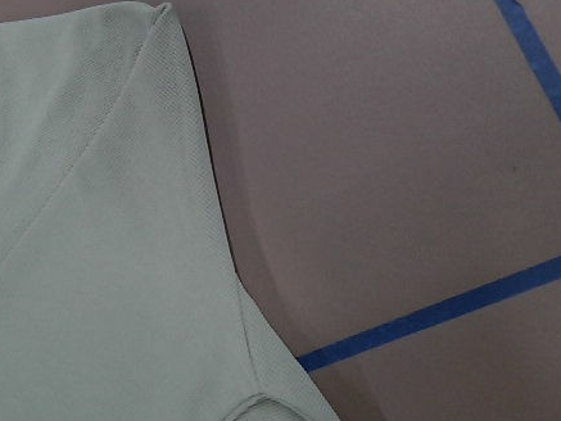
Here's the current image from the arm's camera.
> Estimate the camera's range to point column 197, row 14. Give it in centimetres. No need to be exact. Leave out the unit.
36
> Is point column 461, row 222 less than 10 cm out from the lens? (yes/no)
no
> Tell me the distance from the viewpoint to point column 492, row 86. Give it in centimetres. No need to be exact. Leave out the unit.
31
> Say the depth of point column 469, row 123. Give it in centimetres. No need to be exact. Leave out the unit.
31
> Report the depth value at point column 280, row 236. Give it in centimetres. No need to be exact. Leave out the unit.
34
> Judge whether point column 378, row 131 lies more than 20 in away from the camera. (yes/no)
no
